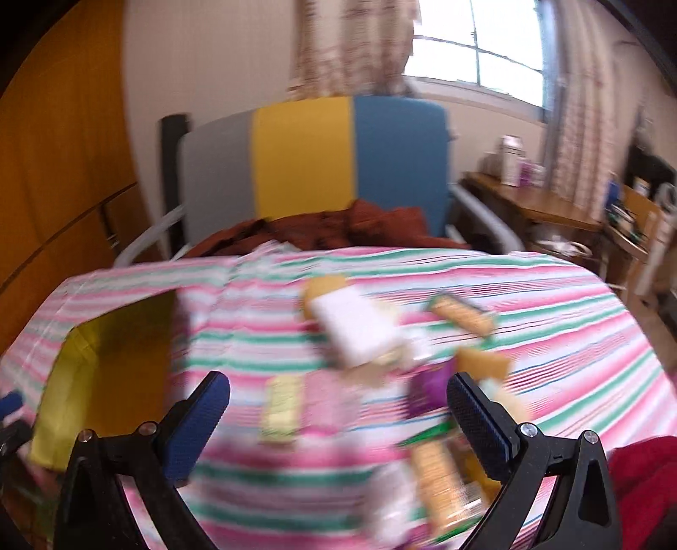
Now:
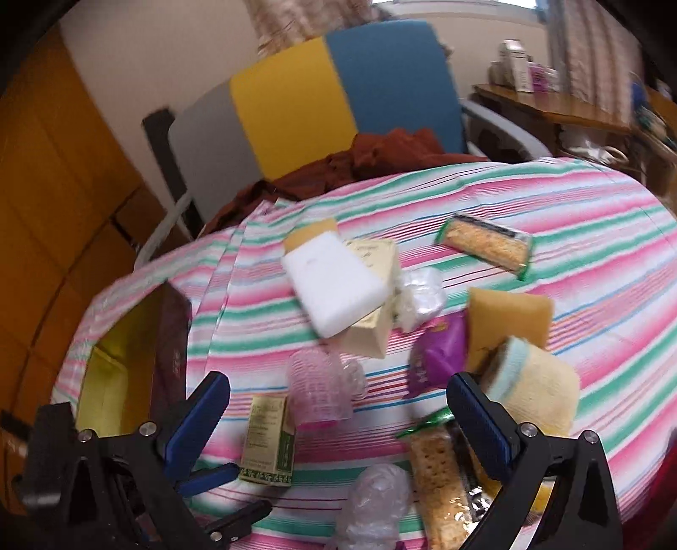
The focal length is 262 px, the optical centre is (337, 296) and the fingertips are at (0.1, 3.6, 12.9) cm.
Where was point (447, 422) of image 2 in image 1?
[439, 436]
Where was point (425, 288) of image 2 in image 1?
[423, 341]
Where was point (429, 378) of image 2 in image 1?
[427, 403]
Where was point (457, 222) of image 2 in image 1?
[443, 297]
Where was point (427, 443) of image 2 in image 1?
[426, 450]
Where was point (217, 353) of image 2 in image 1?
[228, 367]
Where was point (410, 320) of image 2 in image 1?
[410, 363]
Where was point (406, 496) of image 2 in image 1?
[414, 490]
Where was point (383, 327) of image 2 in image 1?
[387, 366]
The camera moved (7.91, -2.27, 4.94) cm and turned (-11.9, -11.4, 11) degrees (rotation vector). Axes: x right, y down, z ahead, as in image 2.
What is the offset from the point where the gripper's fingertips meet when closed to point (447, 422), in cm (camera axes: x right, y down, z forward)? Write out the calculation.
Match in image 1: (439, 436)
Lens distortion: too large to triangulate
Depth by eye ≈ 15.1 cm
Right of the camera ≈ 7.5 cm
Down from the camera ≈ 8.5 cm
Offset = (right, down, depth) - fingertips = (7.5, 8.5, 15.1) - (0.1, 3.6, 12.9) = (7.4, 4.9, 2.2) cm
Would the fingertips close on that exact spot? no
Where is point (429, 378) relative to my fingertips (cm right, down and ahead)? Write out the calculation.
Match in image 1: (427, 403)
Lens distortion: too large to triangulate
Depth by eye ≈ 16.5 cm
Right of the camera ≈ 6.3 cm
Down from the camera ≈ 5.6 cm
Offset = (right, down, depth) - fingertips = (6.3, 5.6, 16.5) - (0.1, 3.6, 12.9) = (6.2, 2.0, 3.6) cm
Would the fingertips close on that exact spot? no
